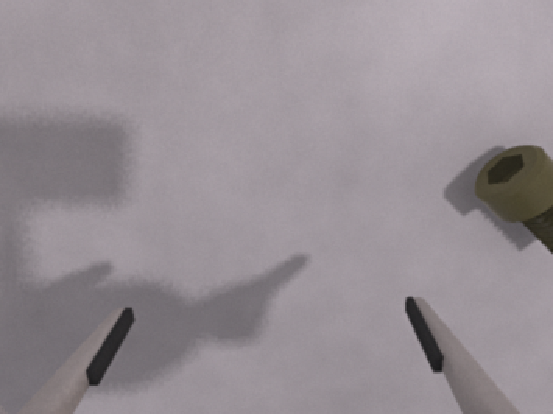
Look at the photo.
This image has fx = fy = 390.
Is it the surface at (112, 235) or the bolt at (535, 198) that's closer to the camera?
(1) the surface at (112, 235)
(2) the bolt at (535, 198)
(2)
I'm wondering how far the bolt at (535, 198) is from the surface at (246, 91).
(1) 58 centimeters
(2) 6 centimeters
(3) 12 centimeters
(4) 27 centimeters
(3)
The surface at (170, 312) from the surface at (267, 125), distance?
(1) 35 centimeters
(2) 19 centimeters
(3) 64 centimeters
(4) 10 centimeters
(4)
